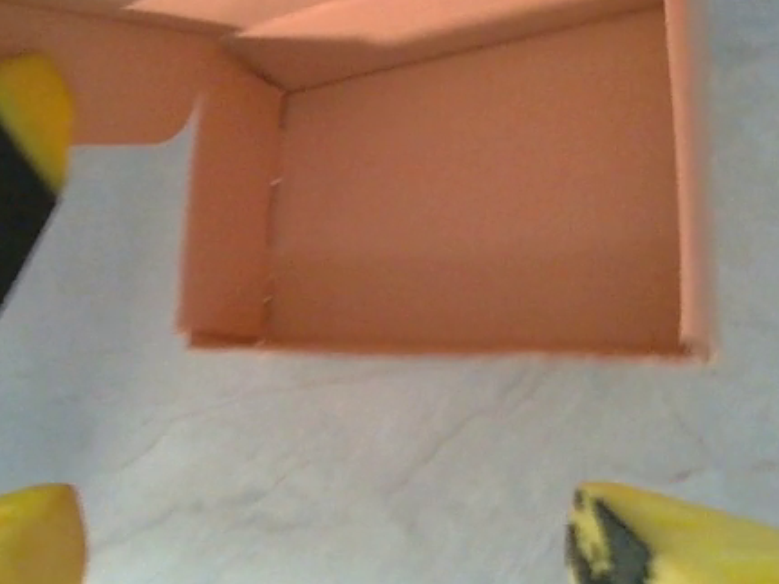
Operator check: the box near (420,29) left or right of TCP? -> right
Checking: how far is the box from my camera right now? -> 8.8 in
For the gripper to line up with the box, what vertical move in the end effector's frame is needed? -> 1.5 in up
